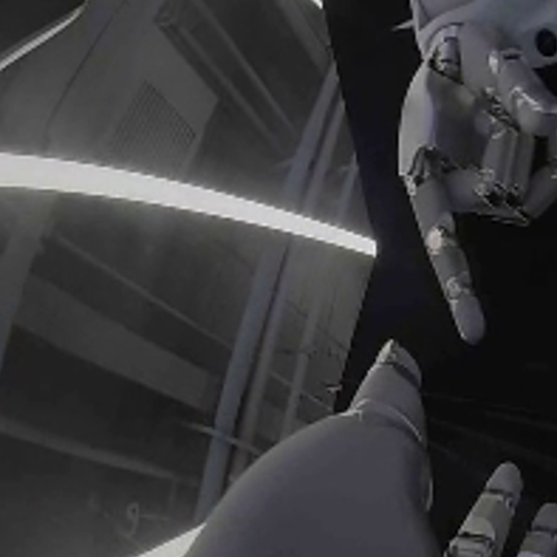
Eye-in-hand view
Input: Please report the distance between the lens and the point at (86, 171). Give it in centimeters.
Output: 148.7
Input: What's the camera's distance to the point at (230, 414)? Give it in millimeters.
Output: 2298
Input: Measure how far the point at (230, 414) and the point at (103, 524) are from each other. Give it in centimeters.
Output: 96.5
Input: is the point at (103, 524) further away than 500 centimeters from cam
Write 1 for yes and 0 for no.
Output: 0
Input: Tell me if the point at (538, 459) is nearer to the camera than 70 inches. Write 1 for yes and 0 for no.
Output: 1
